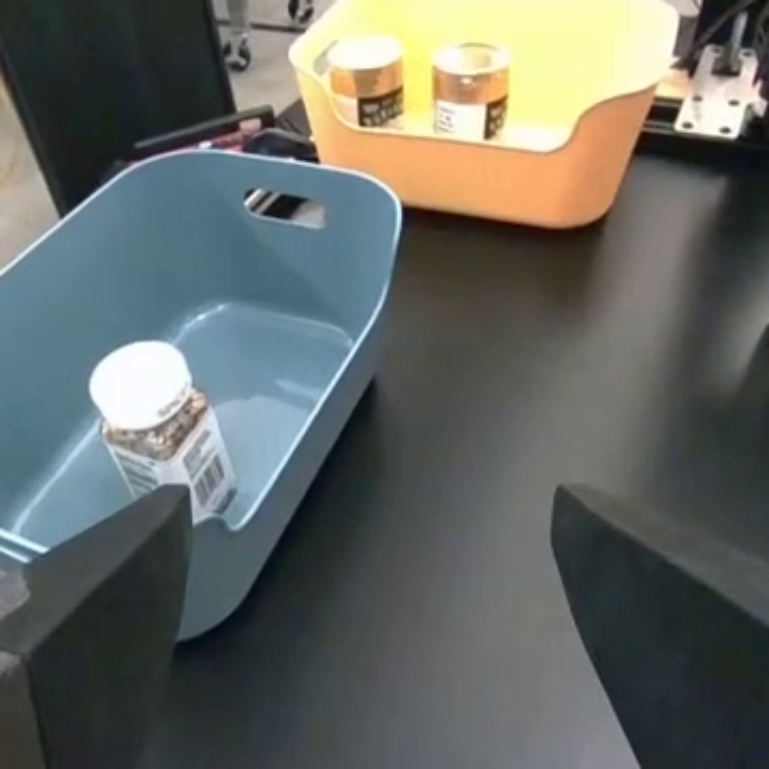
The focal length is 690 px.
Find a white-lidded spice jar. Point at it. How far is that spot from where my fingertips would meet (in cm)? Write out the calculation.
Where the fingertips would meet: pixel (376, 512), depth ≈ 11.0 cm
White-lidded spice jar: pixel (161, 428), depth ≈ 32.1 cm
Ahead = object depth − fingertip depth = 32.1 − 11.0 = 21.1 cm
Right of the fingertips ≈ -8.0 cm
Down from the fingertips ≈ -0.2 cm
Straight-line distance = √(ahead² + right² + down²) = √(21.1² + (-8.0)² + (-0.2)²) = 22.6 cm
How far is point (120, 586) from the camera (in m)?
0.076
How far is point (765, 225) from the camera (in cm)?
52.1
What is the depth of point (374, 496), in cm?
39.4
